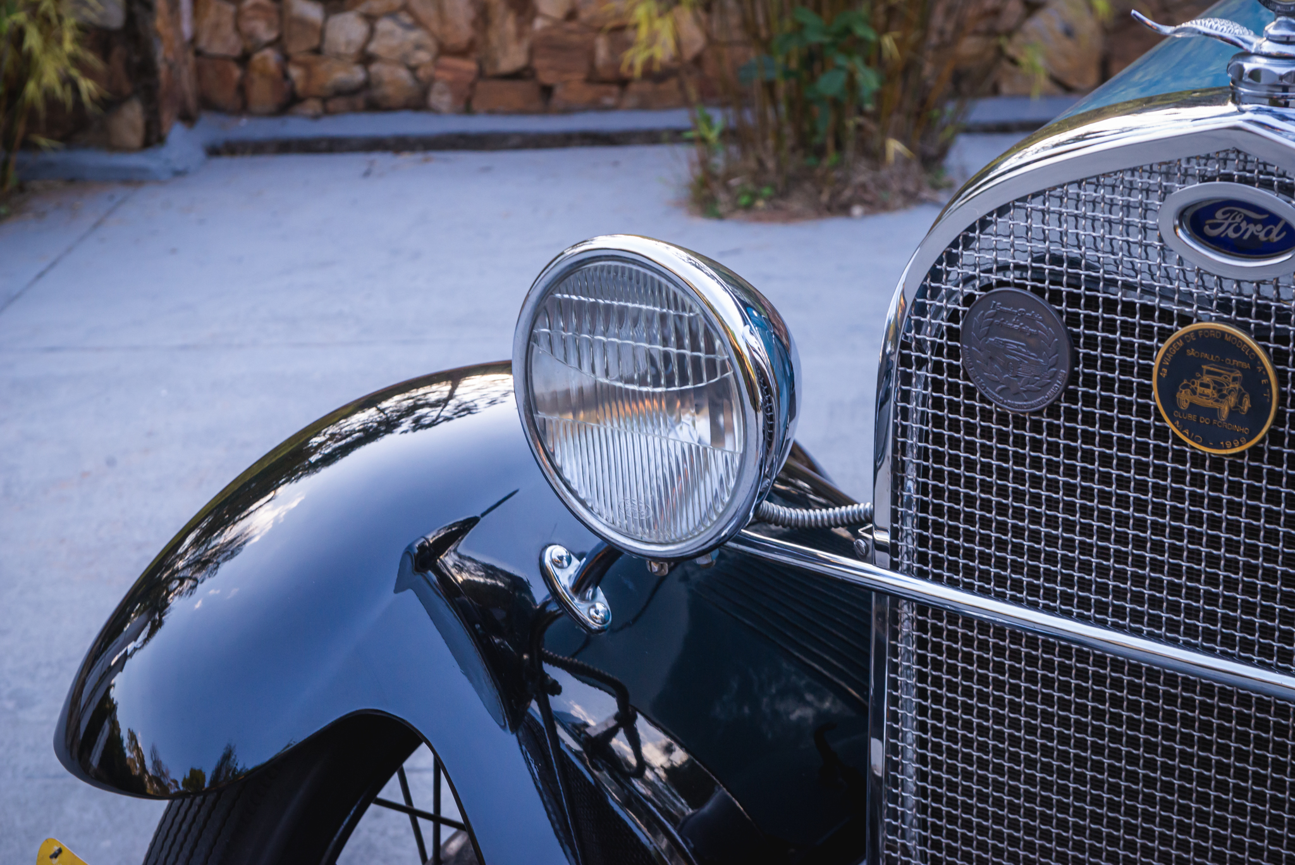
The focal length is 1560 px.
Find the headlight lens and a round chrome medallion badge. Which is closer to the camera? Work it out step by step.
Headlight lens: at (653, 393), depth ≈ 109.7 cm
Round chrome medallion badge: at (1215, 388), depth ≈ 97.0 cm
Comparison: 97.0 < 109.7
Closer: round chrome medallion badge
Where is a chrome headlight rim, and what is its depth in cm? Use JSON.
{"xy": [746, 354], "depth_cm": 103.6}
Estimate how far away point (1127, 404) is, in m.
1.013
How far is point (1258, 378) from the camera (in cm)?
95.3
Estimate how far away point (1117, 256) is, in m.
0.987
